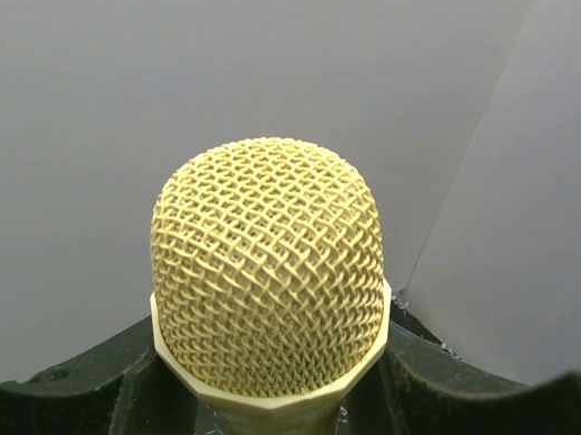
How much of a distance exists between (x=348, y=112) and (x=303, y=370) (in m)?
0.499

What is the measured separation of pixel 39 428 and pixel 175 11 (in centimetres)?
38.6

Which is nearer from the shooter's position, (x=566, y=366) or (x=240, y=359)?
(x=240, y=359)

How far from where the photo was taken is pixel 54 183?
37.7cm

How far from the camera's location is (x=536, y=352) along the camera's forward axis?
0.702 m

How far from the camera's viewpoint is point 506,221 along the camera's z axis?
710 mm

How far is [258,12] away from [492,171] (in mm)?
476

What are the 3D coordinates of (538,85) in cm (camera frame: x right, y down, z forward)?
(34.8, -18.4, 63.4)

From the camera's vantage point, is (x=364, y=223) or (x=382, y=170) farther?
(x=382, y=170)

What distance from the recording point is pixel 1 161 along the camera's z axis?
13.53 inches

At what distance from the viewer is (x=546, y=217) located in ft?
2.152

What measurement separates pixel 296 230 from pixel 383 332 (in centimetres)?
3.6

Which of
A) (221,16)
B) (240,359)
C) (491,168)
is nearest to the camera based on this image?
(240,359)

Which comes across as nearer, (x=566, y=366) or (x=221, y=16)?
(x=221, y=16)

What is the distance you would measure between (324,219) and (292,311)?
1.7cm

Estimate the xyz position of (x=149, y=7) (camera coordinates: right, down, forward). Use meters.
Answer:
(-0.114, -0.169, 0.359)

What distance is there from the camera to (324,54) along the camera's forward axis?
0.482 meters

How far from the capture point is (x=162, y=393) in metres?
0.086

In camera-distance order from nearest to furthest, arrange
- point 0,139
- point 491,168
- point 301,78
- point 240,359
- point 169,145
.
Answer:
point 240,359 → point 0,139 → point 169,145 → point 301,78 → point 491,168

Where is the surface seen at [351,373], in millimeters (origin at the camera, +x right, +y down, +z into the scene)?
(12, 31, 86)

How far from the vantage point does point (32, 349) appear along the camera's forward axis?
451 mm

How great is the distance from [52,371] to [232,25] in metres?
0.389

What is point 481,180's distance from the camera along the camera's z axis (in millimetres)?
735
